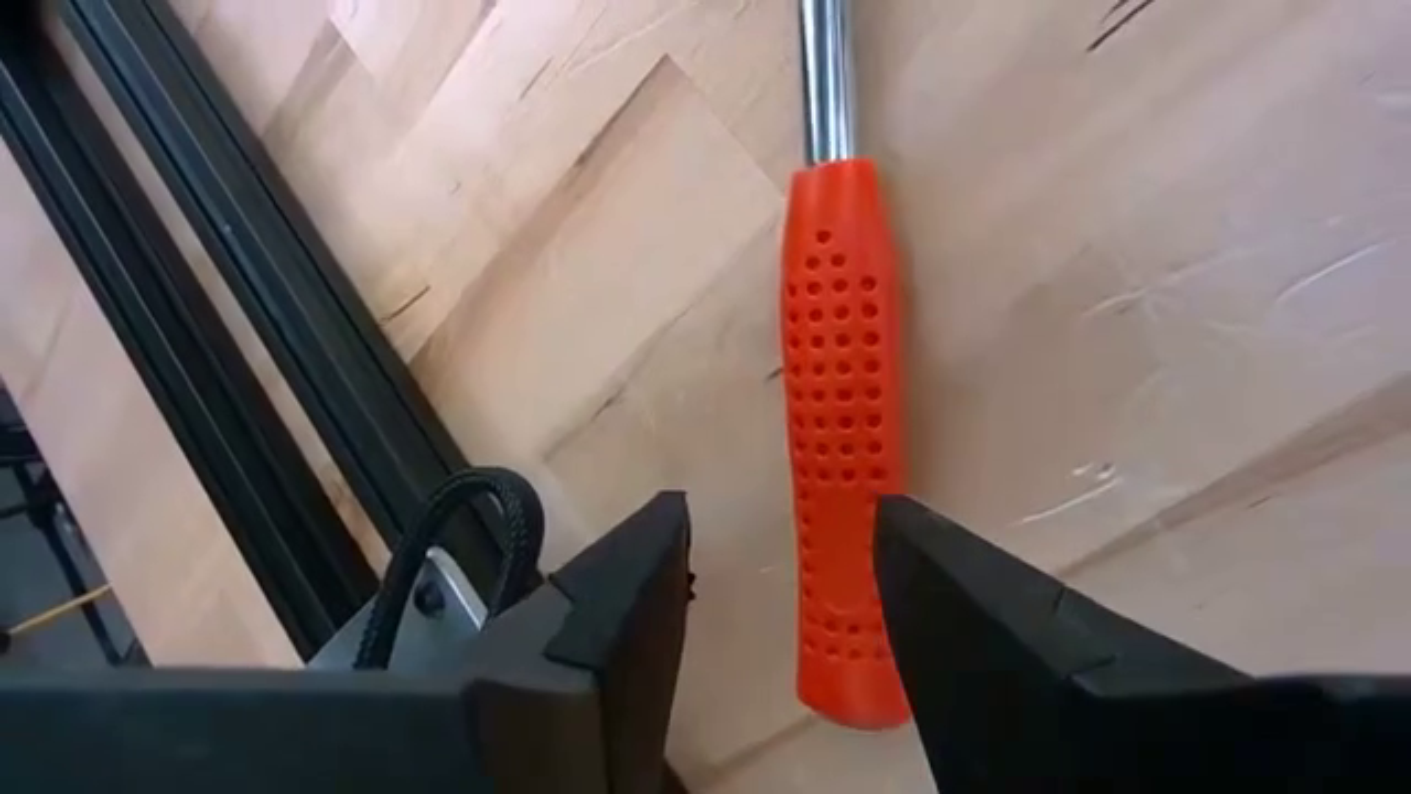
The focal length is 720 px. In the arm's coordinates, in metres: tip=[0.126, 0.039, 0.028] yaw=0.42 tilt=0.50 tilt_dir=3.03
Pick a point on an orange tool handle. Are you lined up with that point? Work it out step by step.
Orange tool handle: at (849, 420)
Where the gripper would land: (825, 493)
Gap right in the image ≈ 0.004 m
Gap up in the image ≈ 0.014 m
Image right, in the arm's axes = (cos(yaw), sin(yaw)) = (cos(0.42), sin(0.42)) = (0.913, 0.408)
Image up, in the arm's axes = (-sin(yaw), cos(yaw)) = (-0.408, 0.913)
Move = gap right × image right + gap up × image up = 0.004 × (0.913, 0.408) + 0.014 × (-0.408, 0.913) = (-0.002, 0.014) m
Target = tip + move = (0.126, 0.039) + (-0.002, 0.014) = (0.124, 0.053) m
Distance to move = √((-0.002)² + 0.014²) = 0.014 m
Lined up (within 0.02 m)? 0.014 < 0.02, so yes
